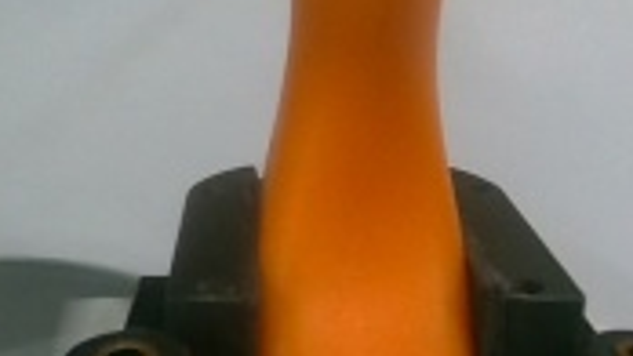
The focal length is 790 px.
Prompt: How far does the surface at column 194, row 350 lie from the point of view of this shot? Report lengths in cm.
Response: 7.5 centimeters.

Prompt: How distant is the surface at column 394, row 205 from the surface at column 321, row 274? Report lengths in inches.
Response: My estimate is 0.5 inches.

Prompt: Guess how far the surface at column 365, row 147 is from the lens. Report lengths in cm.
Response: The camera is 9.4 centimeters from the surface at column 365, row 147.

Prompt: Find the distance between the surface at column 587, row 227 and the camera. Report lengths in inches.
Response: 9.7 inches, roughly.

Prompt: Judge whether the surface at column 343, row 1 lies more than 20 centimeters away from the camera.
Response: No.

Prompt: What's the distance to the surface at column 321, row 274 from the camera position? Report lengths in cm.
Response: Estimated at 8.3 centimeters.

